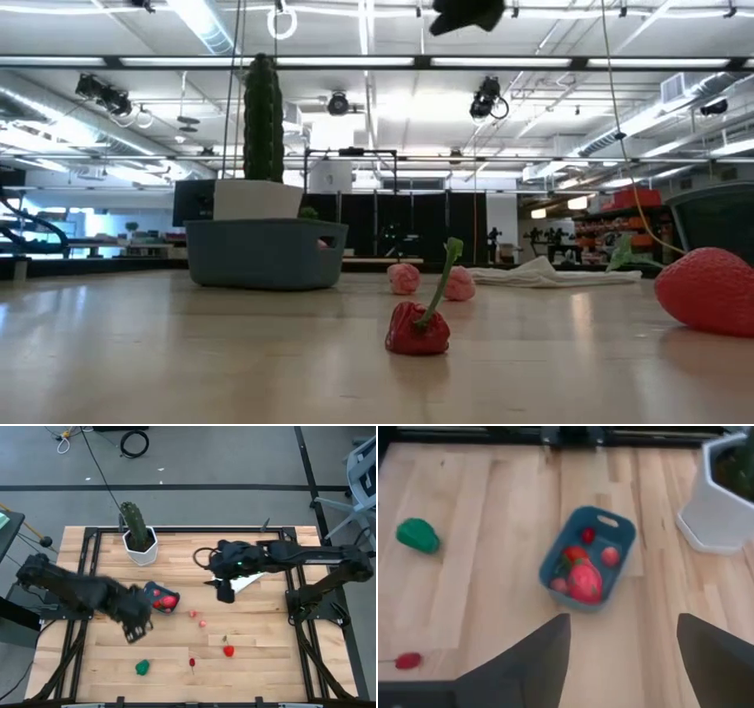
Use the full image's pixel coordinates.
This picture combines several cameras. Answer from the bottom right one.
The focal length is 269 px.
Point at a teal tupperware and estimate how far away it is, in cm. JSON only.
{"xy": [616, 531], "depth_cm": 43.6}
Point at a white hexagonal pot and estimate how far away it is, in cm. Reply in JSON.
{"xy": [746, 496], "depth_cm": 36.7}
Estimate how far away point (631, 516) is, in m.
0.49
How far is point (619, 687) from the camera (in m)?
0.36
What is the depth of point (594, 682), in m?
0.36
